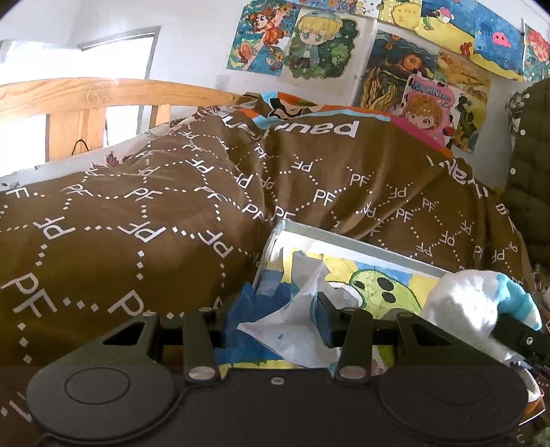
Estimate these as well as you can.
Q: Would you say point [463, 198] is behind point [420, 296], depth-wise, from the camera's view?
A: yes
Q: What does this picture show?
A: A black gripper reaches over a shallow tray holding crumpled white and blue items, with a brown patterned blanket behind it and colourful cartoon pictures on the wall.
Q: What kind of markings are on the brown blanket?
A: Small white letter-like shapes and dots
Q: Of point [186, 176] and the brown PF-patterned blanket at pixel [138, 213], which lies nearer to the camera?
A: the brown PF-patterned blanket at pixel [138, 213]
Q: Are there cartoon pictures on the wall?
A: Yes, several colourful cartoon pictures are on the wall.
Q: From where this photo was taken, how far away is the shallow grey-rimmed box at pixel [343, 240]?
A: 322 mm
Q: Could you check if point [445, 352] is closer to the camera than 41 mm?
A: no
